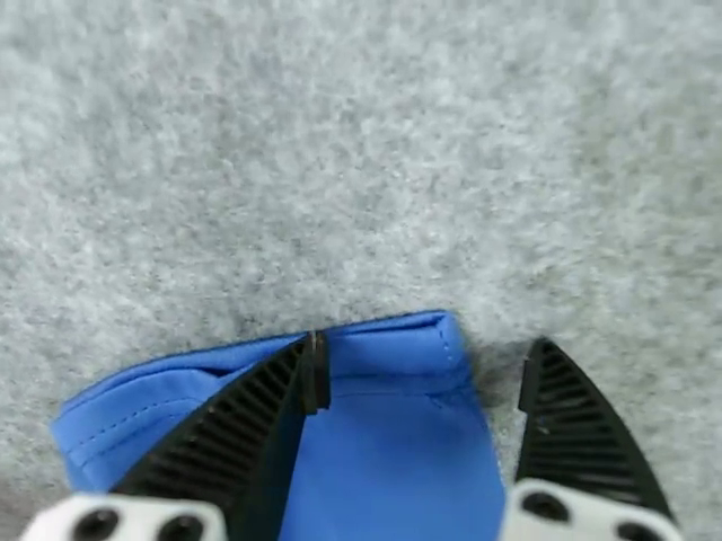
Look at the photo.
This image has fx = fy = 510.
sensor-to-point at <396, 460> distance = 13.7cm.
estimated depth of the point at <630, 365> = 11.6cm.
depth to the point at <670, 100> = 8.6cm.
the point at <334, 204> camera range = 10.9cm.
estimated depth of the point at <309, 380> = 11.6cm.
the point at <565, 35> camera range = 8.4cm.
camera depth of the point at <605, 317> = 11.1cm.
